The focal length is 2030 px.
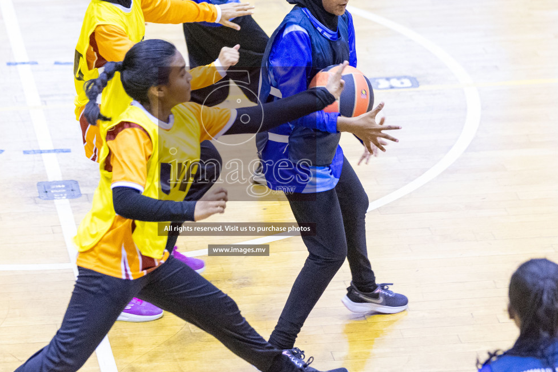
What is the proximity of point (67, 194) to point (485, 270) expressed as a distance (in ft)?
9.12

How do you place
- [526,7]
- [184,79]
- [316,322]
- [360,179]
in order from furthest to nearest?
[526,7], [360,179], [316,322], [184,79]

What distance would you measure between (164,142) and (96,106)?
5.58 feet

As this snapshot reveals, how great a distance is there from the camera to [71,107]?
13975mm

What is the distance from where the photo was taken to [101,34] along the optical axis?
9415mm

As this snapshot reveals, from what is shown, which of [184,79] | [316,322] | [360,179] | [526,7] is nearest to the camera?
[184,79]

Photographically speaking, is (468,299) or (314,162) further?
(468,299)

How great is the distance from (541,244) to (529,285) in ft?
18.2

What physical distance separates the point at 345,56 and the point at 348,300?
5.87ft

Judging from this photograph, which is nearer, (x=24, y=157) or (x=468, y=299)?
(x=468, y=299)

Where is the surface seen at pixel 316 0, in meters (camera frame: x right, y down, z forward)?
(0.16, -0.80, 8.72)

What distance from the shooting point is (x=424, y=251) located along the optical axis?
11.4m

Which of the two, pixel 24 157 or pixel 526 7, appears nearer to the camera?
pixel 24 157

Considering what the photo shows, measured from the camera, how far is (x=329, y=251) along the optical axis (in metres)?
9.15

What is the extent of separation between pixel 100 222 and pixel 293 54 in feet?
4.38

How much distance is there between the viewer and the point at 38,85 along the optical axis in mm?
14413

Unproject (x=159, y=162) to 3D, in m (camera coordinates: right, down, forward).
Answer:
(-0.46, -0.09, 7.87)

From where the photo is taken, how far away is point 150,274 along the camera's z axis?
7.97 m

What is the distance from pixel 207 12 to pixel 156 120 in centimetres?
302

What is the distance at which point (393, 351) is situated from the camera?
9.91m

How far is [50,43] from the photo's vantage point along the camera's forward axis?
15.4 m

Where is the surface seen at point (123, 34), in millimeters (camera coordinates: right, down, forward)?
(-725, -706, 9448)

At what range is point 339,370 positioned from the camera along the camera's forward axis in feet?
30.3
